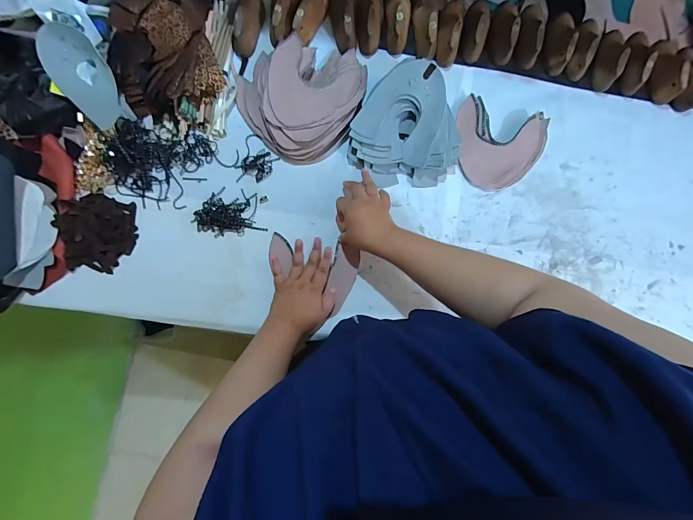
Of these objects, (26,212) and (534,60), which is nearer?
(26,212)

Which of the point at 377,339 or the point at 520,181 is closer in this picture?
the point at 377,339

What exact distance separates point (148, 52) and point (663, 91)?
994mm

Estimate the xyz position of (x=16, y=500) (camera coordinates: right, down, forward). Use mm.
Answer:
(-931, 678, 925)

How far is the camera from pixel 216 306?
594 millimetres

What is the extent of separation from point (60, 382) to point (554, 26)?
1.628m

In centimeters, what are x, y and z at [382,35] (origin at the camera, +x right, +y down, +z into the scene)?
(7.2, -45.3, 66.1)

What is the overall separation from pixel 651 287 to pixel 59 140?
1.146 metres

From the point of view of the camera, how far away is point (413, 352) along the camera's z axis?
0.298 m

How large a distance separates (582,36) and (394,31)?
38.3 centimetres

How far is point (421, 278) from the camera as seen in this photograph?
464 mm

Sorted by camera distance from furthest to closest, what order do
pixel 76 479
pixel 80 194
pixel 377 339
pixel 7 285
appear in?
pixel 76 479 > pixel 80 194 > pixel 7 285 > pixel 377 339

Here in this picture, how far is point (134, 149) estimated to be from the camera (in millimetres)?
588

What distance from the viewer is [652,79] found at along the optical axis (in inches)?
25.96

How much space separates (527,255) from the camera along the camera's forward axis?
25.34 inches

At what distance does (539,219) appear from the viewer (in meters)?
0.656

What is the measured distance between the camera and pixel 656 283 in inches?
25.89

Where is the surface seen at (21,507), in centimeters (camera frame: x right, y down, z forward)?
(-93.1, 70.8, 93.9)

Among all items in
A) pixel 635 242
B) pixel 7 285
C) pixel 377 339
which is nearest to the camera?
pixel 377 339

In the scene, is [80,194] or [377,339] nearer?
[377,339]

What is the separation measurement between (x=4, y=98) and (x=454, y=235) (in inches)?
31.31

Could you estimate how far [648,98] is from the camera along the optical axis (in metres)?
0.682

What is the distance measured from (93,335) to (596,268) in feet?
4.824
